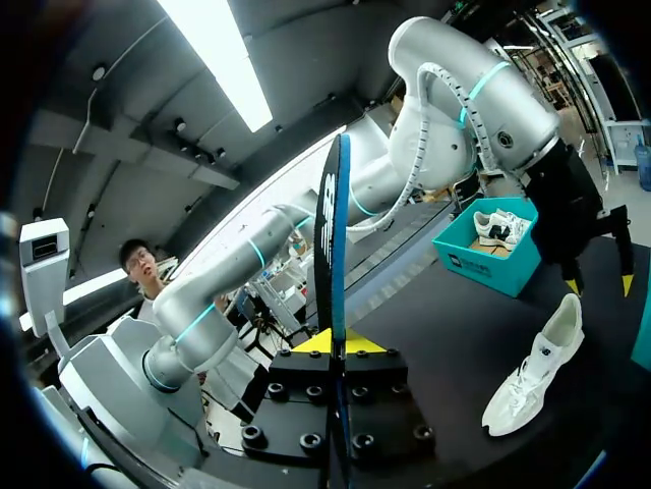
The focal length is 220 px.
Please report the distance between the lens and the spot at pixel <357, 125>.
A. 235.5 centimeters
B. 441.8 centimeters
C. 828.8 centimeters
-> B
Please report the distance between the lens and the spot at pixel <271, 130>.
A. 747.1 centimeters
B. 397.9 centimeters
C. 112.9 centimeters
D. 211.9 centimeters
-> B
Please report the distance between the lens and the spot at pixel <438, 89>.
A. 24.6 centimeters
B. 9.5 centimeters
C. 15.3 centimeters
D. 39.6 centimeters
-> C
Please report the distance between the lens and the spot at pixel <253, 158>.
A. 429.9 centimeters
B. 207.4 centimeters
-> A
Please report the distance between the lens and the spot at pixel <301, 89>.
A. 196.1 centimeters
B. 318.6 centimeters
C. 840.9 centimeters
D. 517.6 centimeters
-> B
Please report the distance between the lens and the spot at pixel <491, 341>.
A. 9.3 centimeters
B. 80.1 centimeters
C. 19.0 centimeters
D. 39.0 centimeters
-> D
